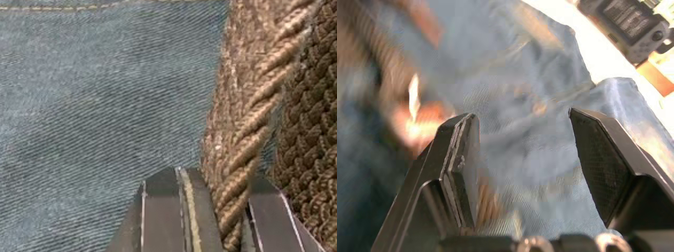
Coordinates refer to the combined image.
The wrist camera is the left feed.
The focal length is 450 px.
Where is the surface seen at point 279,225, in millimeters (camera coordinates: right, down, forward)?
(18, 17, 74)

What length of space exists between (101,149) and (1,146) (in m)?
0.032

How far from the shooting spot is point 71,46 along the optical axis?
15.1cm

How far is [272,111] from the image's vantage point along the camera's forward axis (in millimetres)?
80

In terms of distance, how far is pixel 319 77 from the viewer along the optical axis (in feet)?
0.338

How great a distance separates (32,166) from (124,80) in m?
0.037

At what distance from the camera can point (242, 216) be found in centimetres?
7.8

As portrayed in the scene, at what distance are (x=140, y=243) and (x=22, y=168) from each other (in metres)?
0.071

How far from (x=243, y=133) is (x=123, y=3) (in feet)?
0.298

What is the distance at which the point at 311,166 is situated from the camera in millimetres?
95

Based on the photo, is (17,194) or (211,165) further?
(17,194)

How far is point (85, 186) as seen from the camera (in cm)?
12.1

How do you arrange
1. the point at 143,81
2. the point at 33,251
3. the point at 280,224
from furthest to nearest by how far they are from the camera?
1. the point at 143,81
2. the point at 33,251
3. the point at 280,224

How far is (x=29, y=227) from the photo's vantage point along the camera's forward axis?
0.117 m

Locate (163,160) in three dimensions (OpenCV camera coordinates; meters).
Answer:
(-0.002, 0.009, 0.122)

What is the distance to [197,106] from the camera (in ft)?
0.422

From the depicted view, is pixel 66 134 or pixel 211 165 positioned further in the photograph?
pixel 66 134
